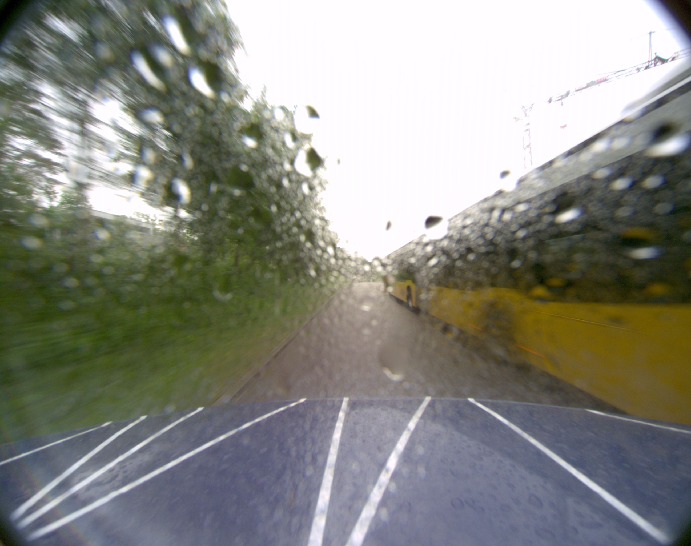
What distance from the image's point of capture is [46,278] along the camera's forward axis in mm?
5453

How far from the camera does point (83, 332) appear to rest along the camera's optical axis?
437cm

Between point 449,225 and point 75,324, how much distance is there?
7.84 meters

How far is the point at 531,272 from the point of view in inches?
240

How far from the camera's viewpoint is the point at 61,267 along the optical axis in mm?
6609

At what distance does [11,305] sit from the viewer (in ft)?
14.8

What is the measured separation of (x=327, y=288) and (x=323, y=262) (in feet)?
8.78

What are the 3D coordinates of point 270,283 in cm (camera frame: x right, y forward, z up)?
(-515, 1628, -53)

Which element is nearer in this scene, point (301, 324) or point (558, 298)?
point (558, 298)

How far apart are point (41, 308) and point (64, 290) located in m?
1.16

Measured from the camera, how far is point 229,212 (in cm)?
593

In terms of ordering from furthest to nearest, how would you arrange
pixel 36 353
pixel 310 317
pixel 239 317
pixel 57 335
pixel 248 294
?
pixel 248 294 → pixel 310 317 → pixel 239 317 → pixel 57 335 → pixel 36 353

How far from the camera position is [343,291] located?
80.5ft

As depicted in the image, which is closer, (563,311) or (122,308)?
(563,311)

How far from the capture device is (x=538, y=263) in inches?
229

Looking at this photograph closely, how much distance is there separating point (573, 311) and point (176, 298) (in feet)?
27.1

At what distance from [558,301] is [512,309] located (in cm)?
59

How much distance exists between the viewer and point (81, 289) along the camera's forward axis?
515cm

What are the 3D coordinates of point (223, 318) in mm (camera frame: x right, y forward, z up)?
(-3262, 6387, -1135)

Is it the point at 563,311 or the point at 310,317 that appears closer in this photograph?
the point at 563,311

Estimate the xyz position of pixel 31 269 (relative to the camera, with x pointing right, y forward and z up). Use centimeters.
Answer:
(-654, 503, 13)

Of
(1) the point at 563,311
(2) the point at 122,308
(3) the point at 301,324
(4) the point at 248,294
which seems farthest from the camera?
(4) the point at 248,294

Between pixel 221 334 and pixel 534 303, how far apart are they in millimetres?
5996
